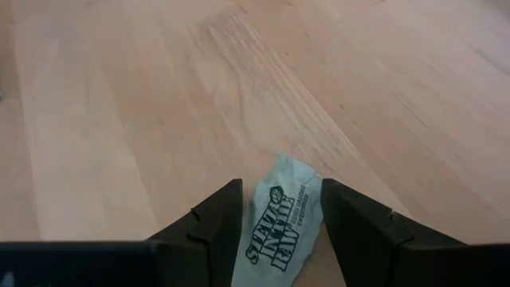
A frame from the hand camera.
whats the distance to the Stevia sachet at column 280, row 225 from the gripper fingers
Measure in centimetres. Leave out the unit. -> 1.5
